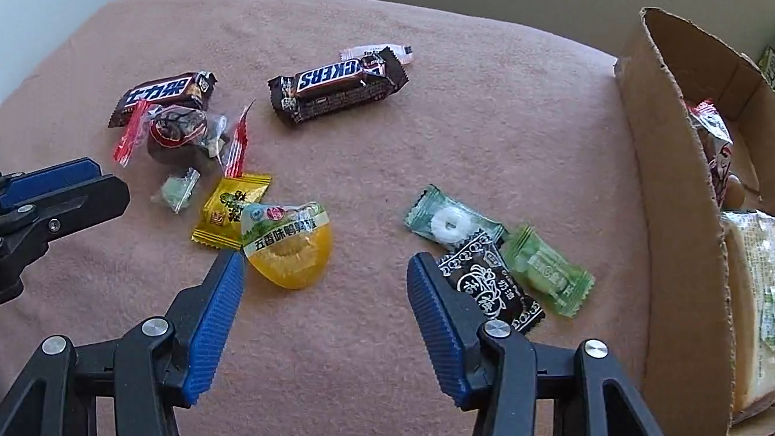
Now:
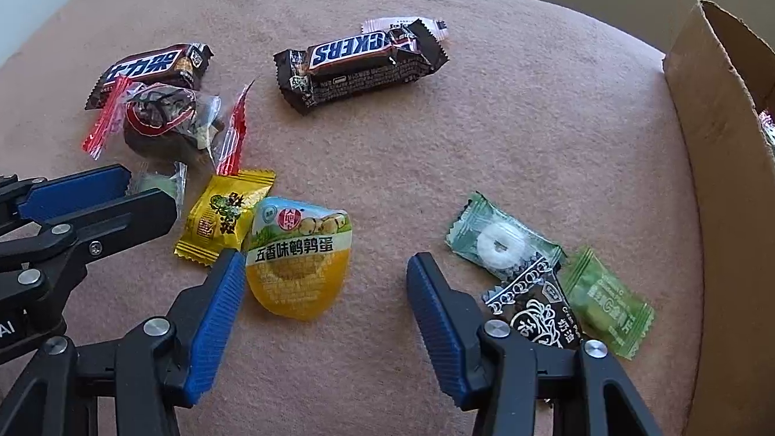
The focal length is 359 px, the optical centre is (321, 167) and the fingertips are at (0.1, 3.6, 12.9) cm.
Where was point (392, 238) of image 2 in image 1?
[363, 222]
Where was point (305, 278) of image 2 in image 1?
[303, 251]
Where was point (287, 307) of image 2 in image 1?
[284, 277]
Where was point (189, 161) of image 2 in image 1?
[201, 167]
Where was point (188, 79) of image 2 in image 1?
[198, 101]
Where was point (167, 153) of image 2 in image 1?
[182, 161]
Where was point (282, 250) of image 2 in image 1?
[278, 235]
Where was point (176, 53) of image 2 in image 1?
[186, 80]
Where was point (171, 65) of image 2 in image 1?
[183, 90]
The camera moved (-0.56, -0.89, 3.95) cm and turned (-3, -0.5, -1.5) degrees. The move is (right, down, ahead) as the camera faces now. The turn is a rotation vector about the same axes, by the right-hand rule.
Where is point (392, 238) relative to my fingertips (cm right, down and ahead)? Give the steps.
Same point in image 1: (363, 222)
Lens distortion: small
Without the rotation = (363, 222) rotated by (3, 0.5, 1.5) degrees = (365, 204)
Disparity in y = 204 − 238 = -34 px
Pixels from centre = 204 − 167 = 37 px
Depth = (focal length × move down − pixels from centre × move ahead) ÷ disparity = (359 × (-0.89) − 37 × 3.95) ÷ (-34) = (-319.51 − 146.15) ÷ (-34) = -465.66 ÷ (-34) = 13.7 cm
Right of the camera = (x − centre x) × depth ÷ focal length = (392 − 321) × 13.7 ÷ 359 = 2.7 cm
Down from the camera = (y − centre y) × depth ÷ focal length = (238 − 167) × 13.7 ÷ 359 = 2.7 cm
From the fingertips = (right, down, depth) − fingertips = (2.7, 2.7, 13.7) − (0.1, 3.6, 12.9) = (2.6, -0.9, 0.8) cm
Would closing now pinch that exact spot? maybe
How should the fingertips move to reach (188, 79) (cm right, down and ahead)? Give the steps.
Same point in image 1: (198, 101)
Lens distortion: too large to triangulate
Estimated depth ≈ 17.3 cm
Right of the camera ≈ -6.9 cm
Down from the camera ≈ -4.5 cm
From the fingertips = (right, down, depth) − fingertips = (-6.9, -4.5, 17.3) − (0.1, 3.6, 12.9) = (-7.0, -8.1, 4.4) cm
Would closing now pinch that exact spot? no
